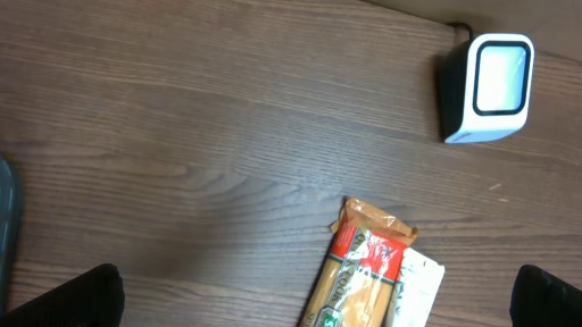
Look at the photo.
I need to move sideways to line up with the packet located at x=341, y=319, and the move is 32 mm to the right.
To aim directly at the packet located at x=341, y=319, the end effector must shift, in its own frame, down.
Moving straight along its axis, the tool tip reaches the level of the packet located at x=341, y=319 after 211 mm.
